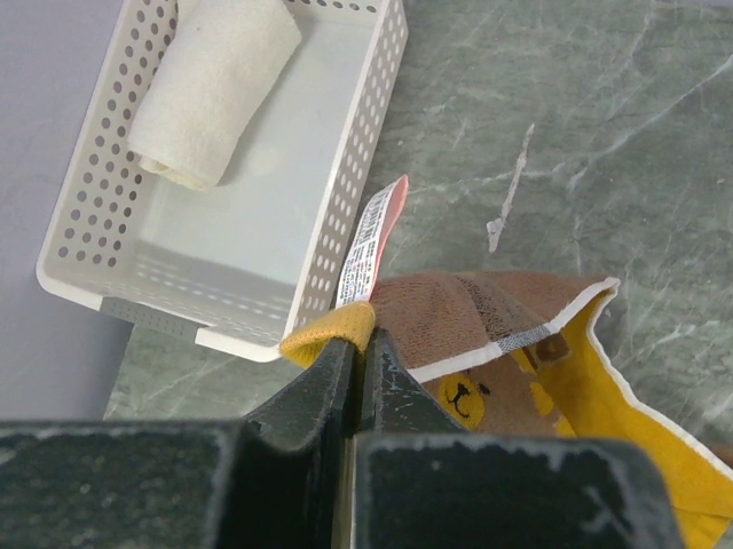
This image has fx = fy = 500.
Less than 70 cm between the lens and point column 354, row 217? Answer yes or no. yes
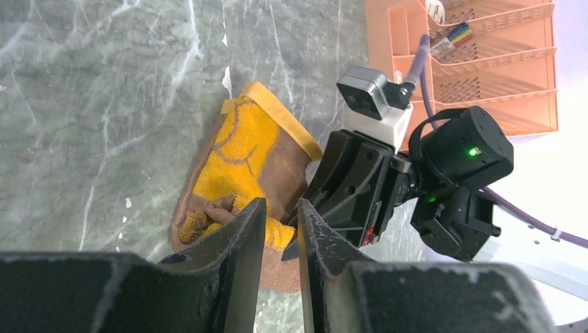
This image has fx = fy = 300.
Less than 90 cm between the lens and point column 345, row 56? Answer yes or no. yes
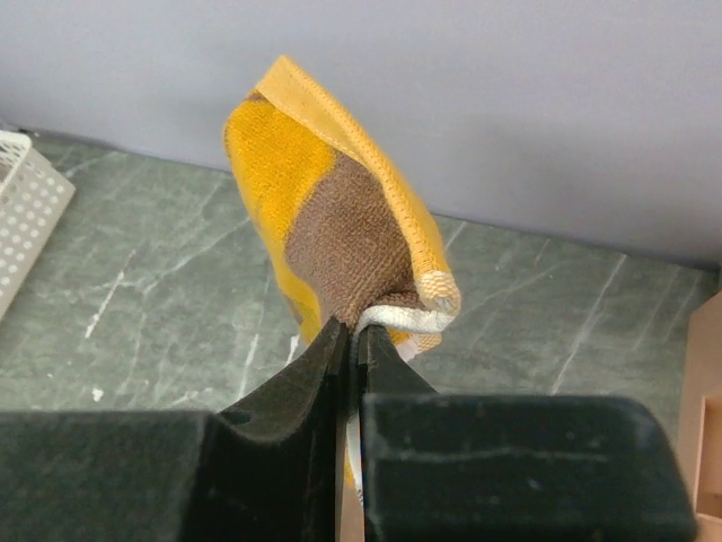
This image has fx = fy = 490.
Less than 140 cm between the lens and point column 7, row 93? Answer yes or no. yes
